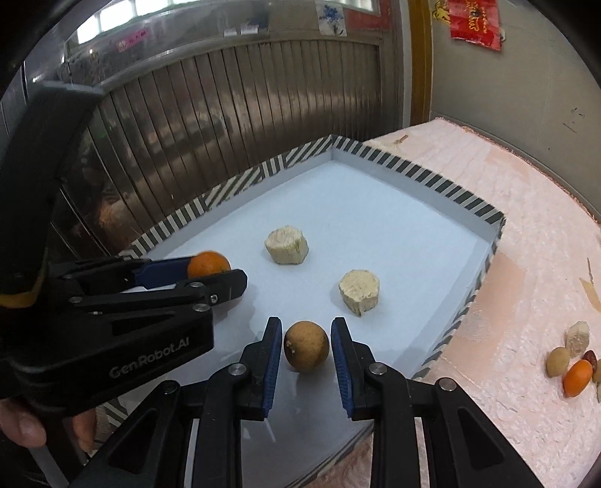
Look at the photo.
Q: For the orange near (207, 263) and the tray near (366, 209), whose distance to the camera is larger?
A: tray
